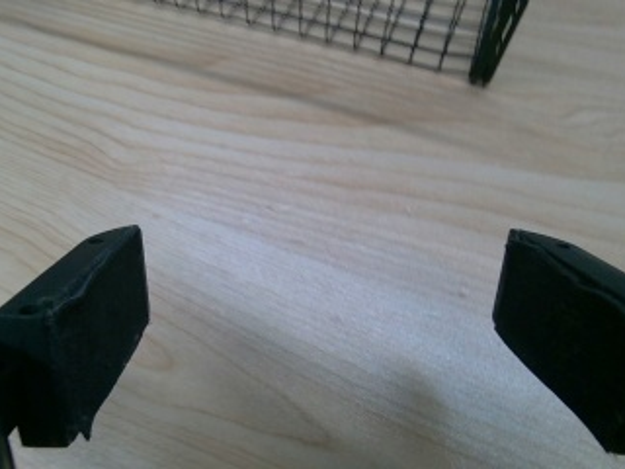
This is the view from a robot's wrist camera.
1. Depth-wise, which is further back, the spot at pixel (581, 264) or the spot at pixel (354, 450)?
The spot at pixel (354, 450)
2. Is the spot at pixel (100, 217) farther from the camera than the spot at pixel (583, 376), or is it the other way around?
The spot at pixel (100, 217)
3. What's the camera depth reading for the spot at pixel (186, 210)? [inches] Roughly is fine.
6 inches
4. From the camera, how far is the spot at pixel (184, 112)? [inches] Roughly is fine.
7 inches
